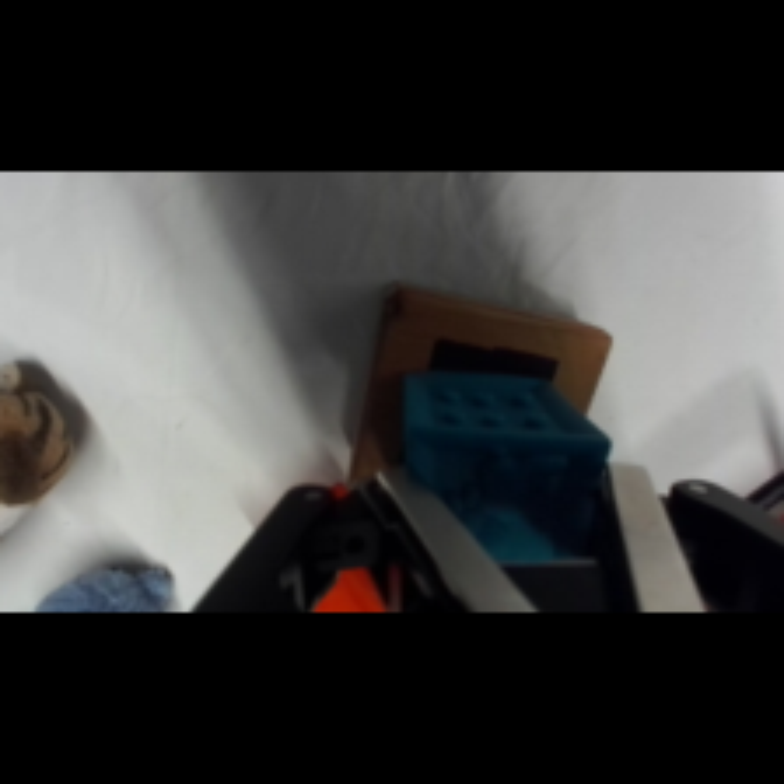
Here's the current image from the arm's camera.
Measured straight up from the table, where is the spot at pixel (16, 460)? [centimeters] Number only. 3.8
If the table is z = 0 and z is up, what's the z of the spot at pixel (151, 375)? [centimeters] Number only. 0.0
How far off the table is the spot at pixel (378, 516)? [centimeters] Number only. 9.8
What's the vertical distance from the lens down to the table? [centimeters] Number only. 19.0
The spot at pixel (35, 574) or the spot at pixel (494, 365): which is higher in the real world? spot at pixel (494, 365)
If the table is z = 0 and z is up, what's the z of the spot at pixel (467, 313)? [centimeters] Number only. 3.7
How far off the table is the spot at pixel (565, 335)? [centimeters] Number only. 3.8
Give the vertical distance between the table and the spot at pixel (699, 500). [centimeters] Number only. 10.1
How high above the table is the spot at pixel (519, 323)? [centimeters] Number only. 3.7
